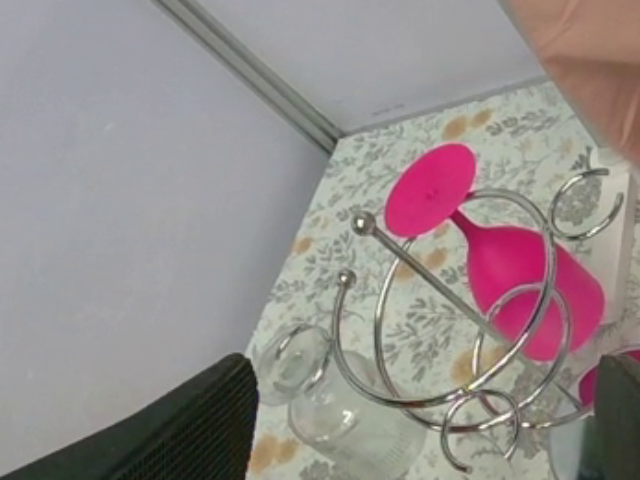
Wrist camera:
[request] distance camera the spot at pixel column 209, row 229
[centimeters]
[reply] 108.3
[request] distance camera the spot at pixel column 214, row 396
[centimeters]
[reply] 12.6
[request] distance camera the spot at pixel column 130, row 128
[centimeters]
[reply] 102.9
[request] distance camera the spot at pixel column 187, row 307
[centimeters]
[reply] 104.8
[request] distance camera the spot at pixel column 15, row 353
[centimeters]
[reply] 91.0
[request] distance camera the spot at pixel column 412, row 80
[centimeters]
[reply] 104.3
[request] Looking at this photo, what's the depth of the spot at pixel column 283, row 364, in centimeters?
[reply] 50.7
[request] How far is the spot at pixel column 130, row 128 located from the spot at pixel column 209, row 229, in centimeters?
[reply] 16.1
